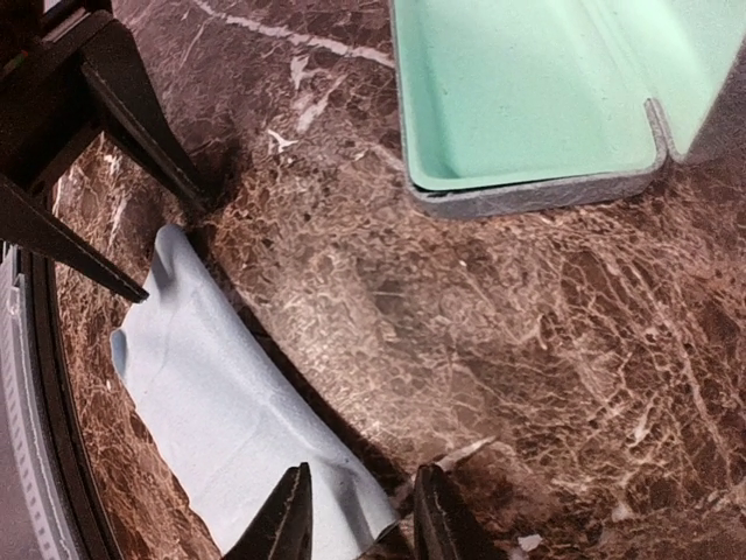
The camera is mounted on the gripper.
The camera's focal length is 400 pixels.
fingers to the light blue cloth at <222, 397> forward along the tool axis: 34 millimeters
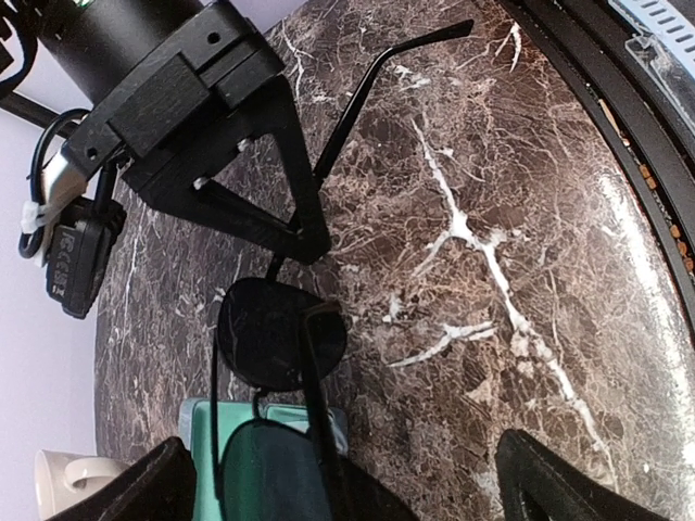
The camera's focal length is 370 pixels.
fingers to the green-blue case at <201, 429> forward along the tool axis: 86 millimeters
